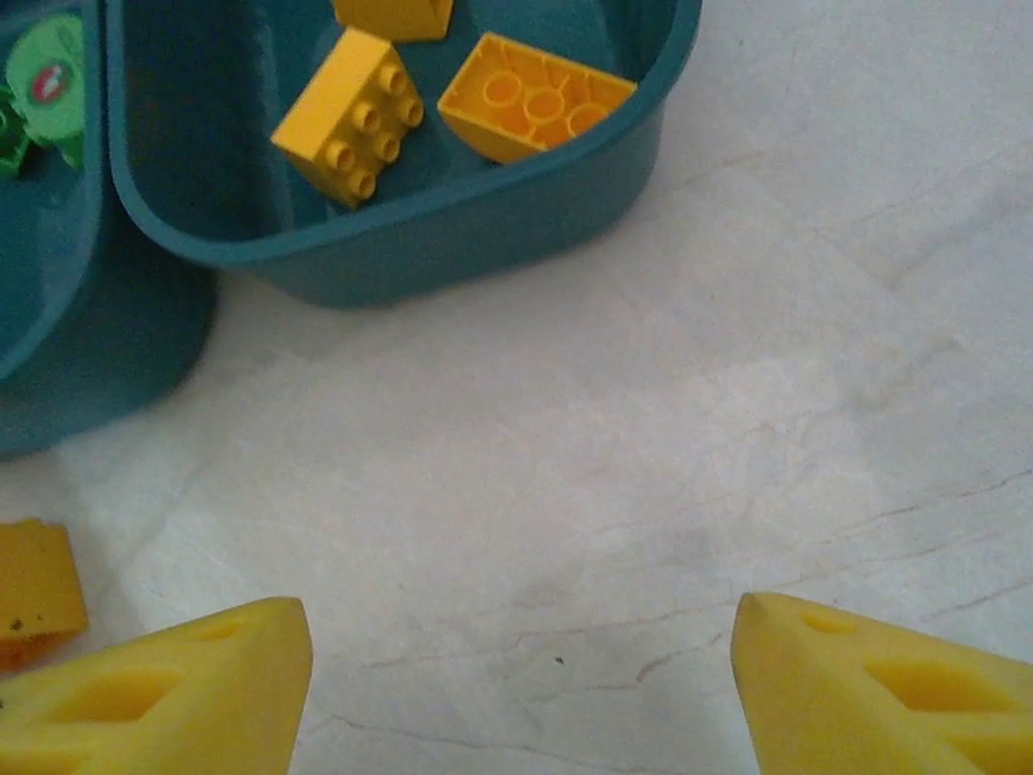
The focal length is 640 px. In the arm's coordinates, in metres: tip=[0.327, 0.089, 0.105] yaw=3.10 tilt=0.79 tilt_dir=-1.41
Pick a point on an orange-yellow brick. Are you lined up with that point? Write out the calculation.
Orange-yellow brick: pixel (346, 128)
Spot straight below the gripper: (587, 611)
Offset right in the image ≈ -0.067 m
Offset up in the image ≈ 0.151 m
Image right, in the arm's axes = (cos(yaw), sin(yaw)) = (cos(3.10), sin(3.10)) = (-0.999, 0.042)
Image up, in the arm's axes = (-sin(yaw), cos(yaw)) = (-0.042, -0.999)
Move = offset right × image right + offset up × image up = -0.067 × (-0.999, 0.042) + 0.151 × (-0.042, -0.999) = (0.061, -0.154) m
Goal = tip + move = (0.327, 0.089) + (0.061, -0.154) = (0.388, -0.065) m
Distance to move = √(0.061² + (-0.154)²) = 0.166 m
Lined up (within 0.02 m)? 0.166 ≥ 0.02, so no
